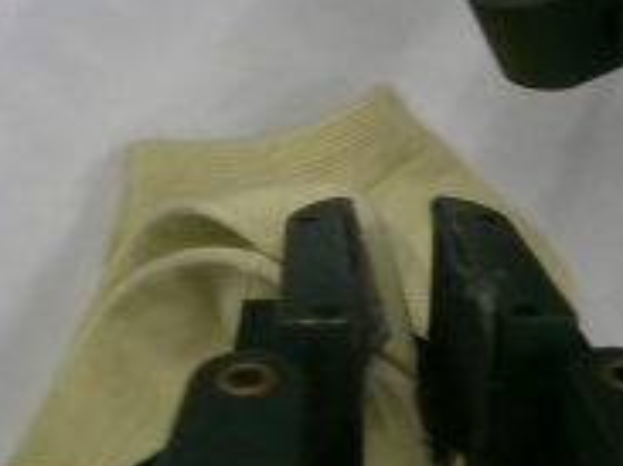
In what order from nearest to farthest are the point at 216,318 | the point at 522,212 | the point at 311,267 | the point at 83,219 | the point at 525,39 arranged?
the point at 311,267 < the point at 525,39 < the point at 216,318 < the point at 83,219 < the point at 522,212

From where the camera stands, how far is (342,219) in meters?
0.101

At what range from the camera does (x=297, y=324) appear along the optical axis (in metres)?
0.077

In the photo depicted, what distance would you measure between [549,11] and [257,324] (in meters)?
0.063

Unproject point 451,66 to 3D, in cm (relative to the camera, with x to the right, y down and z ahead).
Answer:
(3.6, -4.4, 19.0)

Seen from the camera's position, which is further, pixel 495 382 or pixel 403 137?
pixel 403 137

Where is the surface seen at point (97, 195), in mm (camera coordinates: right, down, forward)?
(-45, -8, 156)

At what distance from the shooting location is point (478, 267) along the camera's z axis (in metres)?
0.085

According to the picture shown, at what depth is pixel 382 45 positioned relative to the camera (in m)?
0.188

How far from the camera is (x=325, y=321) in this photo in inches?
3.05

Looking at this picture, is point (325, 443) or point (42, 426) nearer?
point (325, 443)

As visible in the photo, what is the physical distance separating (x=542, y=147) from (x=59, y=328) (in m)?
0.123

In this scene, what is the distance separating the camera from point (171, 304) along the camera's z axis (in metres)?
0.127

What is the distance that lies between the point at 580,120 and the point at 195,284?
120 millimetres

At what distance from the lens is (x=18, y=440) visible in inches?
5.04

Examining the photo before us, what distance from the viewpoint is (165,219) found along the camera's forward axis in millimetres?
124

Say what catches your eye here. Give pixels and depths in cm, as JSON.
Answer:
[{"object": "sock", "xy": [192, 294], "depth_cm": 12.6}]

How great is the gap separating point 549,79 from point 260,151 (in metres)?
0.067
